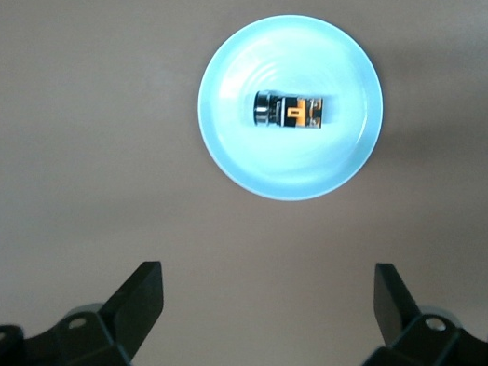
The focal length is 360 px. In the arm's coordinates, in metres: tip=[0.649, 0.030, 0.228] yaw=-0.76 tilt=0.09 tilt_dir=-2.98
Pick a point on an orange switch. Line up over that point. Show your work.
Orange switch: pixel (290, 112)
Spot straight below the gripper: (293, 170)
Gap right in the picture ≈ 0.000 m
Gap up in the picture ≈ 0.064 m
Picture right, in the arm's axes = (cos(yaw), sin(yaw)) = (cos(-0.76), sin(-0.76)) = (0.725, -0.689)
Picture up, in the arm's axes = (-sin(yaw), cos(yaw)) = (0.689, 0.725)
Move = gap right * picture right + gap up * picture up = 0.000 * (0.725, -0.689) + 0.064 * (0.689, 0.725) = (0.044, 0.046) m
Target = tip + move = (0.649, 0.030) + (0.044, 0.046) = (0.693, 0.076) m
Distance to move = sqrt(0.044^2 + 0.046^2) = 0.064 m
Lined up before moving (within 0.02 m)? 0.064 >= 0.02, so no
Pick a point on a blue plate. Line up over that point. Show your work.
Blue plate: pixel (353, 59)
Spot straight below the gripper: (293, 170)
Gap right in the picture ≈ 0.061 m
Gap up in the picture ≈ 0.114 m
Picture right, in the arm's axes = (cos(yaw), sin(yaw)) = (cos(-0.76), sin(-0.76)) = (0.725, -0.689)
Picture up, in the arm's axes = (-sin(yaw), cos(yaw)) = (0.689, 0.725)
Move = gap right * picture right + gap up * picture up = 0.061 * (0.725, -0.689) + 0.114 * (0.689, 0.725) = (0.123, 0.041) m
Target = tip + move = (0.649, 0.030) + (0.123, 0.041) = (0.772, 0.071) m
Distance to move = sqrt(0.123^2 + 0.041^2) = 0.130 m
Lined up before moving (within 0.02 m)? 0.130 >= 0.02, so no
